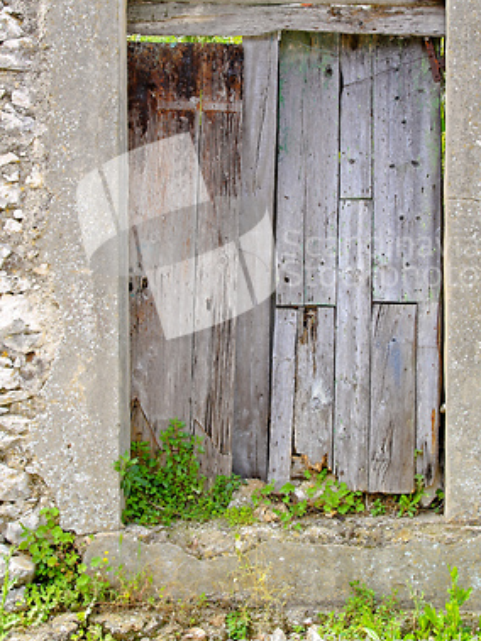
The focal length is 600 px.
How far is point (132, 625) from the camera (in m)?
2.414
